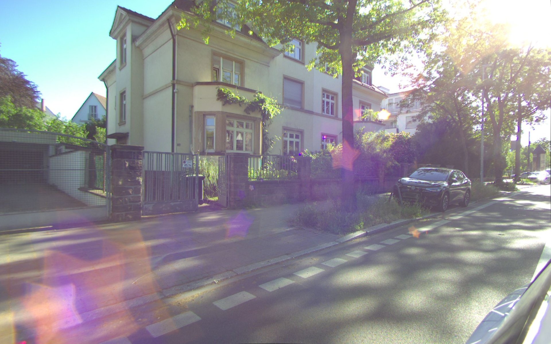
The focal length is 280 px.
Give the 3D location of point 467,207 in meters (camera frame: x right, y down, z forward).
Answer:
(8.14, 1.54, 11.87)

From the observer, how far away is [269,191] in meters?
10.2

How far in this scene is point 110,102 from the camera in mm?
21284

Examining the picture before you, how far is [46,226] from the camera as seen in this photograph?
6210mm

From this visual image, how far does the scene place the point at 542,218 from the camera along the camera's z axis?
29.6 feet

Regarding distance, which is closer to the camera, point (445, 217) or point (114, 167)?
point (114, 167)

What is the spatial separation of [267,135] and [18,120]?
23512 mm

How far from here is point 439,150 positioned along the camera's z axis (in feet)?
88.3

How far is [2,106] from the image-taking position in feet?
78.4

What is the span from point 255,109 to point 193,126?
323 centimetres

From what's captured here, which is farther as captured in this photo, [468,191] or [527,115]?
[527,115]

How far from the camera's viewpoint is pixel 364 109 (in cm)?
2501

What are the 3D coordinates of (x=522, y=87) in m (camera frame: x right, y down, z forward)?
(26.59, -8.30, 30.20)

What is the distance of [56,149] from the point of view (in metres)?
18.1

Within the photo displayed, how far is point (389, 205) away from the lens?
986cm

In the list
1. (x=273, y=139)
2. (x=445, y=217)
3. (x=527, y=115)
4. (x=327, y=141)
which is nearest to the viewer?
(x=445, y=217)

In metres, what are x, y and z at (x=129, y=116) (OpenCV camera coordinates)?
(-7.95, -2.82, 15.89)

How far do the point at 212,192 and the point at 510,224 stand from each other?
32.8ft

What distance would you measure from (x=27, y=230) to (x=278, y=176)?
23.7 ft

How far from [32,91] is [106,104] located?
1067 inches

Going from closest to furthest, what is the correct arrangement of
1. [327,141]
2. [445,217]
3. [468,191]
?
[445,217]
[468,191]
[327,141]

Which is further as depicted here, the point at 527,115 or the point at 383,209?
the point at 527,115

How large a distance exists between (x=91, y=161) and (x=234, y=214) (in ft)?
18.4
